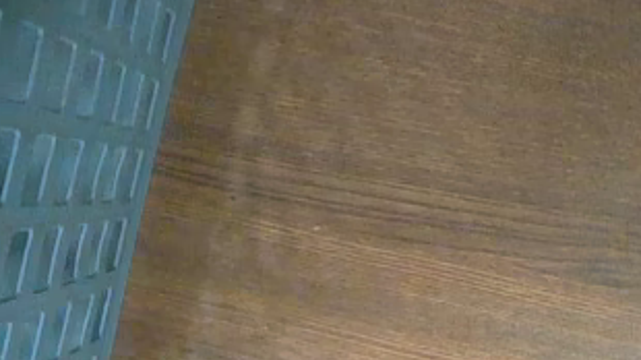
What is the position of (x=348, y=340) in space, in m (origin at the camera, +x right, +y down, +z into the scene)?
(0.017, 0.092, 0.386)

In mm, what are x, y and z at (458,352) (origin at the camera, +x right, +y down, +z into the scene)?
(78, 98, 372)

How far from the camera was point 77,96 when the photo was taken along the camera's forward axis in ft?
0.97

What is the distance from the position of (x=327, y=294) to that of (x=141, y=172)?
12.4 centimetres

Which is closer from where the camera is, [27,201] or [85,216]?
[27,201]

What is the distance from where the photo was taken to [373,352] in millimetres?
382

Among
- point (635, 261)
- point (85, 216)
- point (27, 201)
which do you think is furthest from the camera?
point (635, 261)

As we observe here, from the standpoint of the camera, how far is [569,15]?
1.207ft

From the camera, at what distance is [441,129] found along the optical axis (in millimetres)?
380

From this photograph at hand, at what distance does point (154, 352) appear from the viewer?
0.41 meters

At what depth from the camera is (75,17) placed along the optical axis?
0.913 feet

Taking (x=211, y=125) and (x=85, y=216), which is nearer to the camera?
(x=85, y=216)

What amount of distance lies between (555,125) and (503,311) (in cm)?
11.0

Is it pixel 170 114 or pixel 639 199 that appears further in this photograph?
pixel 170 114

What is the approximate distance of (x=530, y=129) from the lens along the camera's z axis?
0.37 meters

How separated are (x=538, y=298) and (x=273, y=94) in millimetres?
192

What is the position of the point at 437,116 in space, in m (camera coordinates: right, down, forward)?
(0.067, -0.036, 0.381)

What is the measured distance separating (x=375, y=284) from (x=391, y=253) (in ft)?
0.07

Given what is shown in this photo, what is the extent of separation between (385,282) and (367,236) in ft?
0.09

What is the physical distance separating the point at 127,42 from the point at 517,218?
220 mm

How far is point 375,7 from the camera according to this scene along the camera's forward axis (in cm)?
39.2

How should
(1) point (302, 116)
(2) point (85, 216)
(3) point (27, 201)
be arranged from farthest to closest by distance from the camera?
(1) point (302, 116), (2) point (85, 216), (3) point (27, 201)

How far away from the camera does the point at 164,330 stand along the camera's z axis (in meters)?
0.41
